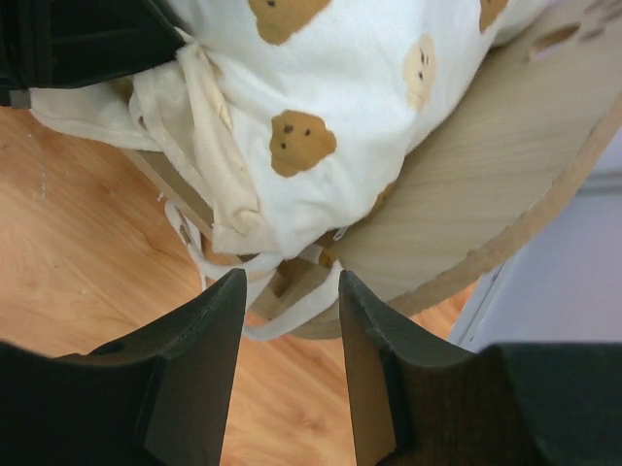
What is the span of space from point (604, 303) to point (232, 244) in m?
0.500

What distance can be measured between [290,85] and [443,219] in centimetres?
10.5

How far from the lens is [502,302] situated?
1.869 ft

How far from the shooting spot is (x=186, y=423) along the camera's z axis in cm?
7.6

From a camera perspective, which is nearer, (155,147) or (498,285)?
(155,147)

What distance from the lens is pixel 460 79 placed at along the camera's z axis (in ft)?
0.795

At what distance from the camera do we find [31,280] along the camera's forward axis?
287 mm

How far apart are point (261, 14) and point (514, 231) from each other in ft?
0.501

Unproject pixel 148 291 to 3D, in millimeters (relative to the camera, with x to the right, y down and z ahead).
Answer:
(-138, 53, 324)

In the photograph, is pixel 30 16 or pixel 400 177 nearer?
pixel 30 16

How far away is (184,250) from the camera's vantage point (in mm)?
338

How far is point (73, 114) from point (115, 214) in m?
0.129

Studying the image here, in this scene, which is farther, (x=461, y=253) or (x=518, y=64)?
(x=518, y=64)

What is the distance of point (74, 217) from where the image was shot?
11.79 inches

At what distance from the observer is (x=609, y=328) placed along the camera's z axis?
447mm

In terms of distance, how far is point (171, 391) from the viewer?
0.068m

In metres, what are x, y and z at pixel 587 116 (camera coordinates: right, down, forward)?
(0.133, -0.054, 0.178)

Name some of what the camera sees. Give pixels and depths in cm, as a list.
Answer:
- table (78,252): 30.1 cm
